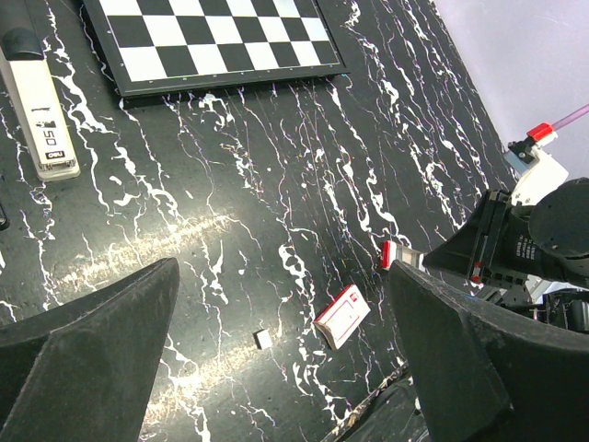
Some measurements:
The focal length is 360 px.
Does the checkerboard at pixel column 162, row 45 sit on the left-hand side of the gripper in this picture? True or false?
True.

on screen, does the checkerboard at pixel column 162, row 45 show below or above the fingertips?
The checkerboard at pixel column 162, row 45 appears above the fingertips in the frame.

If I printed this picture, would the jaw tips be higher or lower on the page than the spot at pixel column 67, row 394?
In the picture, the jaw tips appear higher than the spot at pixel column 67, row 394.

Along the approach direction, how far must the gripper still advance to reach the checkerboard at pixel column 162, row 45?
About 0.297 meters along the axis.

